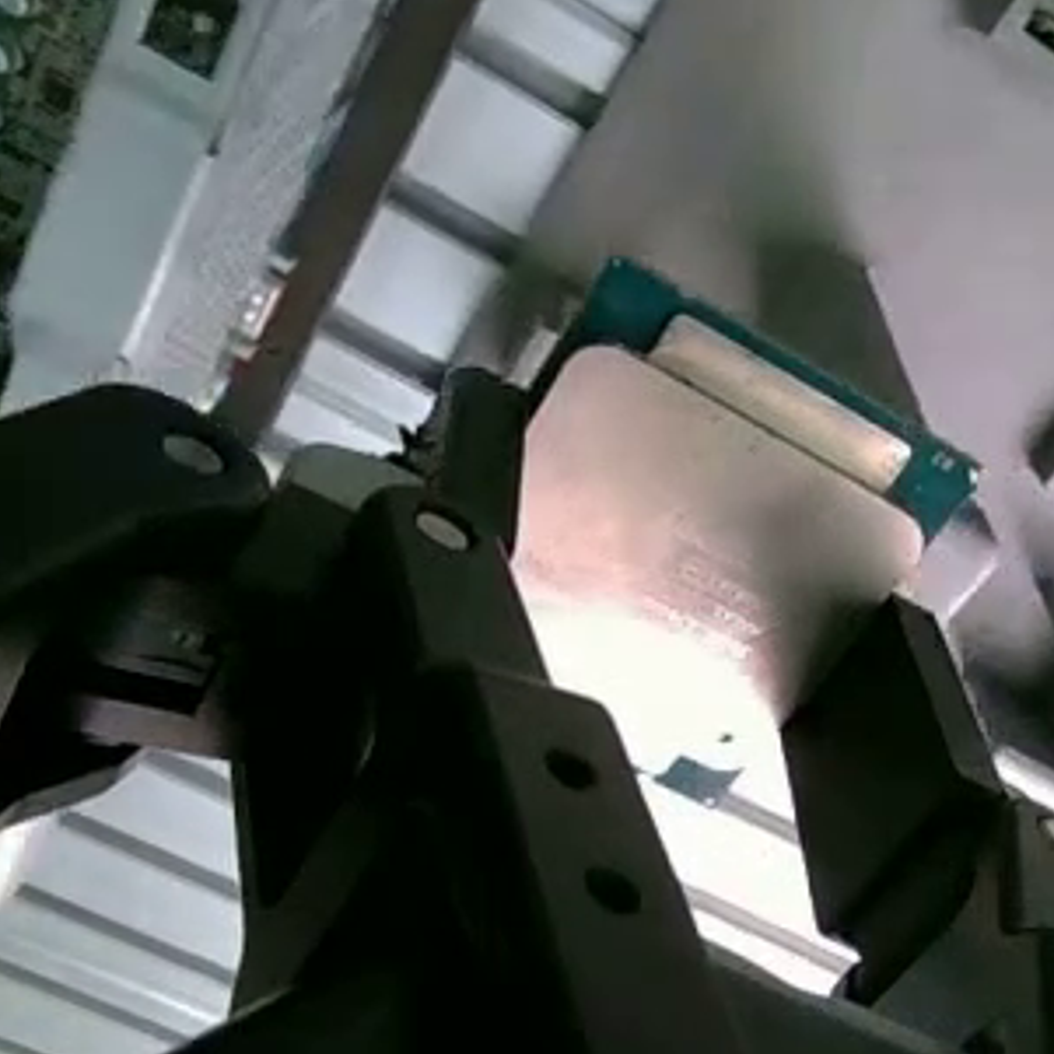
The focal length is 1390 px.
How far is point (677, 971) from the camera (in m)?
0.08
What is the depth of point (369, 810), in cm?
9.7
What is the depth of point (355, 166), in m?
0.32
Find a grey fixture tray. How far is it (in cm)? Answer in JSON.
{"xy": [1041, 124], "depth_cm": 32.2}
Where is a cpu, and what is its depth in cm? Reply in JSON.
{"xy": [726, 509], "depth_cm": 14.8}
